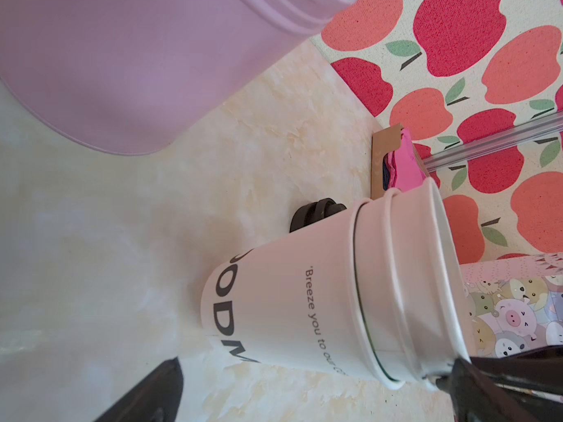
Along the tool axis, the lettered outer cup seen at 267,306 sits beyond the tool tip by 4.3 cm.
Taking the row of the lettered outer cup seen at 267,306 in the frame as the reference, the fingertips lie below it.
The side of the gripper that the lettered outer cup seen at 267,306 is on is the left.
